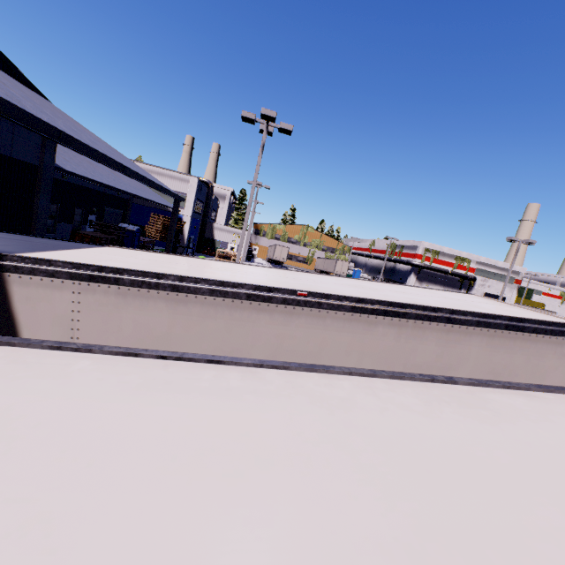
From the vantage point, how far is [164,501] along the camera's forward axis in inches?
27.5

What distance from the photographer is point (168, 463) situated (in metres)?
0.81

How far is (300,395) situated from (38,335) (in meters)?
3.95

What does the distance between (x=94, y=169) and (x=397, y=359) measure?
23.4 meters

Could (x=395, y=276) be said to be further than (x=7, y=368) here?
Yes

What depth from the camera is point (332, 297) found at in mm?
3977

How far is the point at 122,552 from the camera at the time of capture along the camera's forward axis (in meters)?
0.58

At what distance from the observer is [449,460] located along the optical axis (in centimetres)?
100

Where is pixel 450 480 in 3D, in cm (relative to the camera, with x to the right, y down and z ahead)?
(54, 63, 90)

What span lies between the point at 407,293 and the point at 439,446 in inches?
186

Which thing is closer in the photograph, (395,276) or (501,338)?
(501,338)

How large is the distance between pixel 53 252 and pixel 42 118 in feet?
7.82

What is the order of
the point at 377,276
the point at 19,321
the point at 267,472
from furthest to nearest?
1. the point at 377,276
2. the point at 19,321
3. the point at 267,472

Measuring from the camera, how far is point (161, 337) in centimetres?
377

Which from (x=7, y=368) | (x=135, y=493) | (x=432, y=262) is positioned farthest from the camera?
(x=432, y=262)

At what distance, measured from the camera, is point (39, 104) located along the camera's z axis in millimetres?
6992

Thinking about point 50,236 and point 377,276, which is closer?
point 50,236

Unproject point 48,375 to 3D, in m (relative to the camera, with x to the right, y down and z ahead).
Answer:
(-0.95, 0.38, 1.15)

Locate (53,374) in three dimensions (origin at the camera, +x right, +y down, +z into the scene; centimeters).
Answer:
(-94, 38, 116)

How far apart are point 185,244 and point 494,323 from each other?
1464 inches

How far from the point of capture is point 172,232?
13.6 m

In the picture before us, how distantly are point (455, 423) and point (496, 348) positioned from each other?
4044mm

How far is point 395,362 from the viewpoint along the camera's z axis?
4.20 meters
